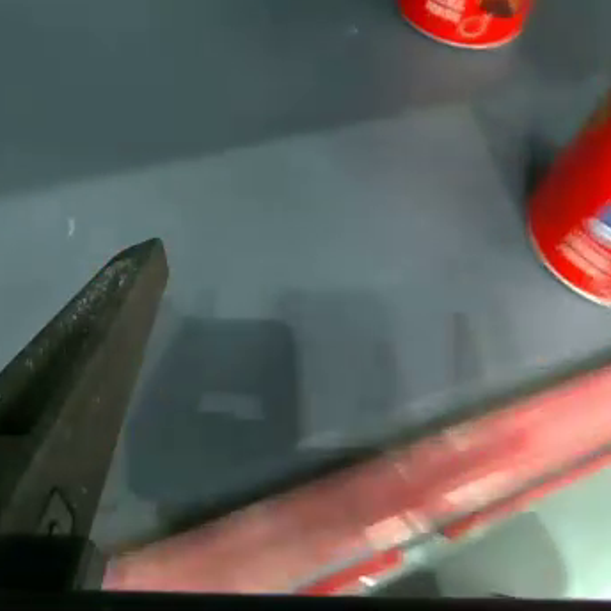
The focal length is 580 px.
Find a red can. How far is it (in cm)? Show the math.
Position in the image: (464, 6)
Edge pixels: (402, 9), (528, 9)
Size in the image = 528 - 402 = 126 px
True size ≈ 5.9 cm
Depth = focal length × true size / size in the image = 580 × 5.9 / 126 = 27.2 cm
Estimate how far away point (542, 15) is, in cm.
30.5
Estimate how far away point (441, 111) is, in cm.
26.1
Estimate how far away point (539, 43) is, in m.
0.29
